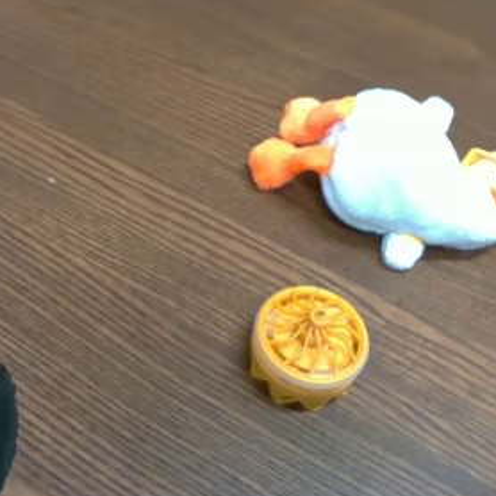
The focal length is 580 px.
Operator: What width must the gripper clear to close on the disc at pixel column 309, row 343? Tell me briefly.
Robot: About 5.1 centimetres across.
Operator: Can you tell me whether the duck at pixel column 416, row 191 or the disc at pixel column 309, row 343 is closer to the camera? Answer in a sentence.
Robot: I'd say the disc.
